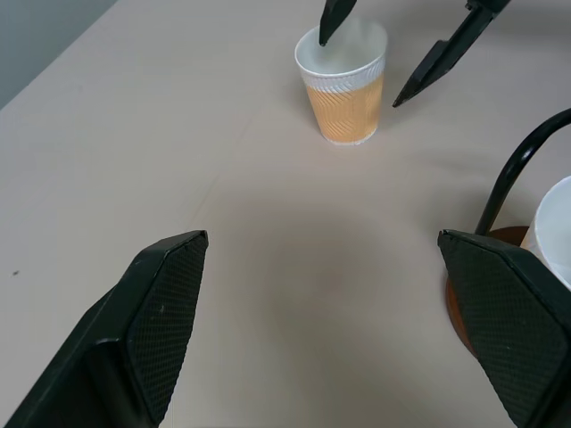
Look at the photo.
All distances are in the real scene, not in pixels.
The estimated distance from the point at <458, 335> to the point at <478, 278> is 0.16 m.
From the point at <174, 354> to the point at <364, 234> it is 0.22 m.
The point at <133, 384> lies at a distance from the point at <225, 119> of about 0.36 m.
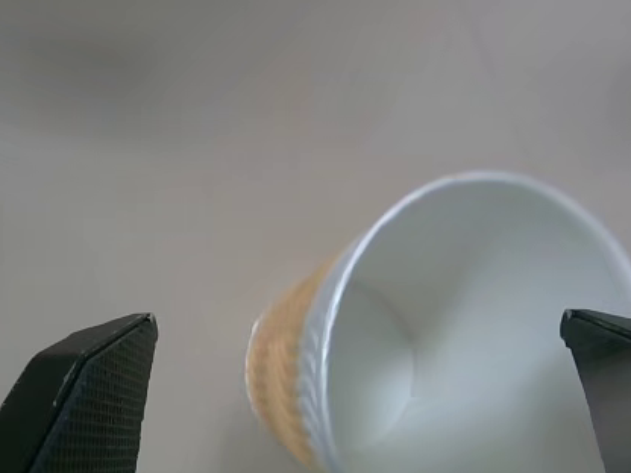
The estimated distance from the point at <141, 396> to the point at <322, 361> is 0.03 m.
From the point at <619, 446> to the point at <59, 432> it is 0.07 m.
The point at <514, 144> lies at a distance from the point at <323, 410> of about 0.17 m.
